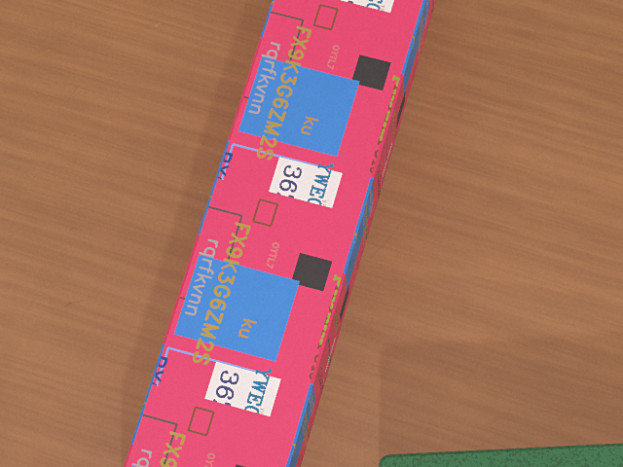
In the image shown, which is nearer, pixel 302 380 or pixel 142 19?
pixel 302 380

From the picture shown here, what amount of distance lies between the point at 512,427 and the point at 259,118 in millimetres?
119

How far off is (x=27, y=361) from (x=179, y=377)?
0.063 meters

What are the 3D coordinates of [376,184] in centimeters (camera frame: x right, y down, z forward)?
(1.9, -1.5, 58.2)

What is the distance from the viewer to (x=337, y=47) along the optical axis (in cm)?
58.1

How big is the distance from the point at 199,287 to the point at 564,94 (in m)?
0.136

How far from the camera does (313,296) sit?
558mm

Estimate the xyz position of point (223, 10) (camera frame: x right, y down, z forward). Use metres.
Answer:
(-0.028, -0.072, 0.625)

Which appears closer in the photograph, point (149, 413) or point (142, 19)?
point (149, 413)

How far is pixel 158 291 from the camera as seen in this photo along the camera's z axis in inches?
23.50

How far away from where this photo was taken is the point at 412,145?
0.609 metres

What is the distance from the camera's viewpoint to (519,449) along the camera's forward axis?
550mm

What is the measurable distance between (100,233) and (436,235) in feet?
0.340

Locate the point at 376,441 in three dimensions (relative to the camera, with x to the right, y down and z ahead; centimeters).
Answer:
(1.9, 6.2, 58.1)

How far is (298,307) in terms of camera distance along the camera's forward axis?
21.94 inches

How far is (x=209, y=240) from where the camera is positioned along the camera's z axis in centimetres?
56.4

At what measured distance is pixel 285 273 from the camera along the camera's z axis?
561mm

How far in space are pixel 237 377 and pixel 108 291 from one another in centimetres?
6.6

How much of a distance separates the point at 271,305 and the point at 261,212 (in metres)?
0.028

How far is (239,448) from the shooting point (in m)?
0.545
